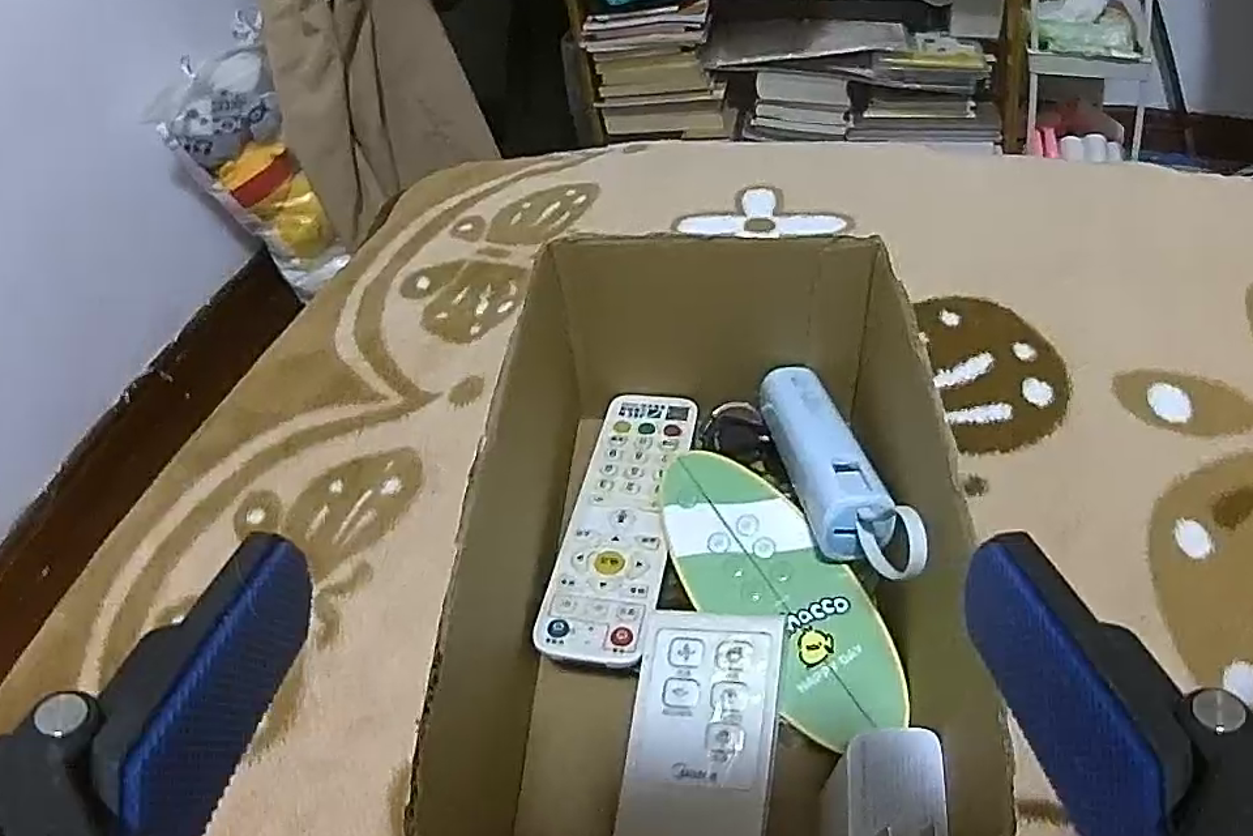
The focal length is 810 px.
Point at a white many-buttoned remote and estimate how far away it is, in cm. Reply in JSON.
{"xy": [611, 524], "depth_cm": 31.5}
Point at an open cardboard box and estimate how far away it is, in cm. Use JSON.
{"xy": [508, 764], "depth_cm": 23.4}
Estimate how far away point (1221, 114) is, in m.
1.240
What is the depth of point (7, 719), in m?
0.291
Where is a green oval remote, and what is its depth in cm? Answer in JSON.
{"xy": [781, 602], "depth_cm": 27.7}
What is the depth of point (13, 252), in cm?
88.8
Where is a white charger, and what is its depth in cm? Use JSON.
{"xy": [893, 797], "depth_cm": 18.9}
